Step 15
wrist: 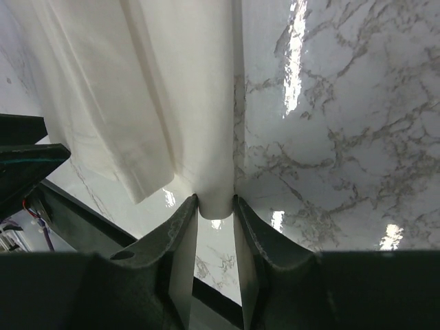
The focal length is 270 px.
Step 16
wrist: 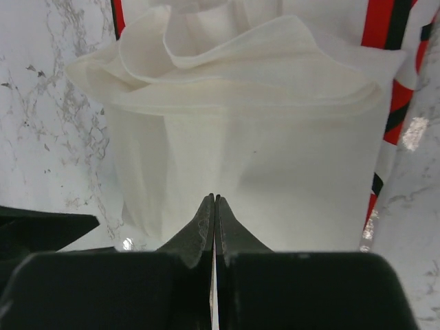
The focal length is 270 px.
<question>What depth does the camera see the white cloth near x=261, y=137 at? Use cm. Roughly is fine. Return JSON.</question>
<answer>{"estimate_cm": 16}</answer>
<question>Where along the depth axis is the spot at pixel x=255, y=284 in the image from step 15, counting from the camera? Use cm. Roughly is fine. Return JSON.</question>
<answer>{"estimate_cm": 7}</answer>
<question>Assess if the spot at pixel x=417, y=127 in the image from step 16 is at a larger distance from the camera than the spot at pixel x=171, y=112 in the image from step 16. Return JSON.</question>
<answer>{"estimate": false}</answer>
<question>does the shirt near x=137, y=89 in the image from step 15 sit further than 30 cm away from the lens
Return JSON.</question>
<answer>{"estimate": false}</answer>
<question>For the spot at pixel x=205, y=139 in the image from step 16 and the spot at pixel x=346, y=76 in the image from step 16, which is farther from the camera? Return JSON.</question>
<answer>{"estimate": "spot at pixel x=205, y=139 in the image from step 16"}</answer>
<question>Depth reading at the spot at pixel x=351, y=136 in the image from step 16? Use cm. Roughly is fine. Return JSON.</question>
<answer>{"estimate_cm": 14}</answer>
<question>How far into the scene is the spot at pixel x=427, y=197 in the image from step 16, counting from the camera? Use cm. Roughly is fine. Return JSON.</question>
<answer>{"estimate_cm": 14}</answer>
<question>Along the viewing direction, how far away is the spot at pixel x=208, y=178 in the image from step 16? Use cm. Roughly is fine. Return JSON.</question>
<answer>{"estimate_cm": 18}</answer>
